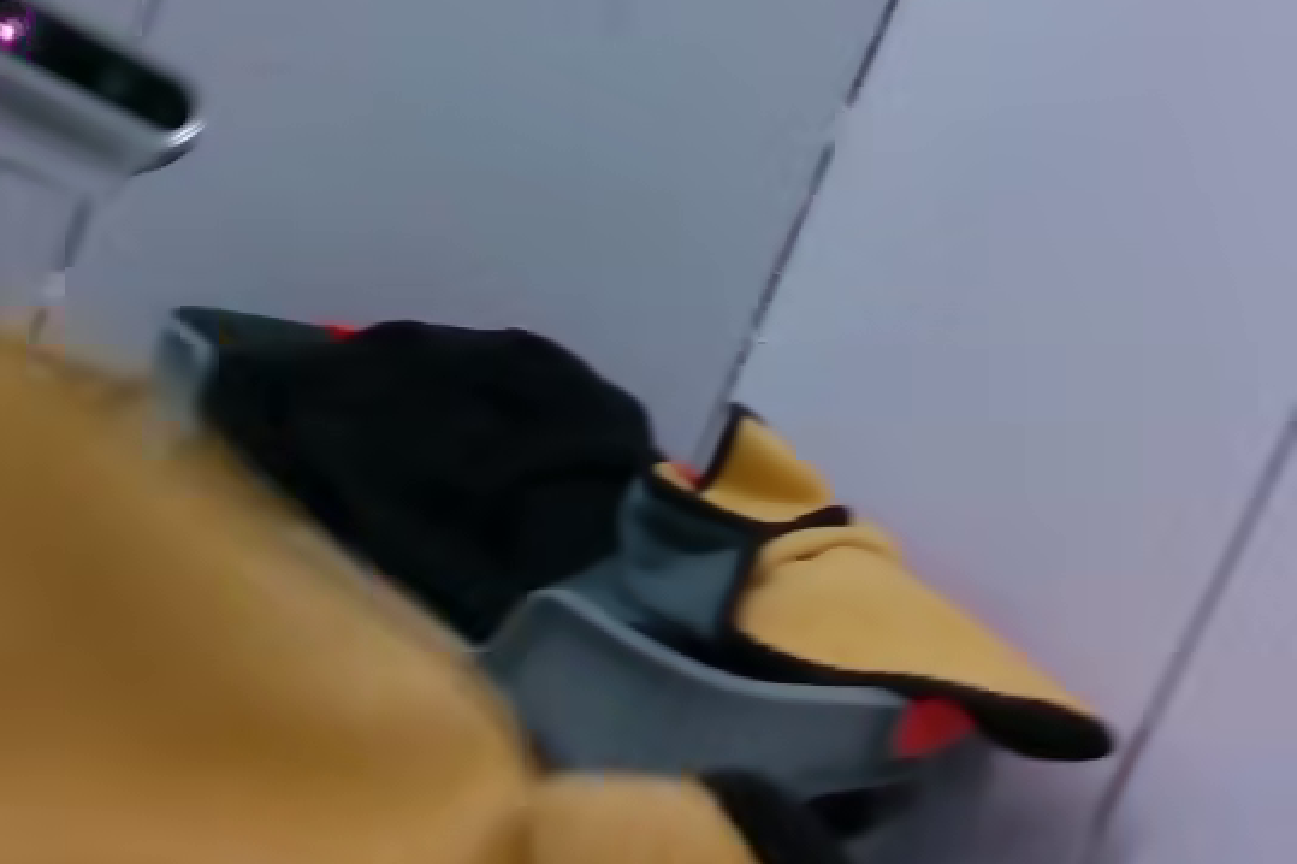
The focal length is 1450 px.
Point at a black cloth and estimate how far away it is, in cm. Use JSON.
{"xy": [470, 460], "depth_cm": 66.0}
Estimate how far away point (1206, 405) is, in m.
0.60
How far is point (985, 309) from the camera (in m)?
0.76
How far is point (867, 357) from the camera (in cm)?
84.1
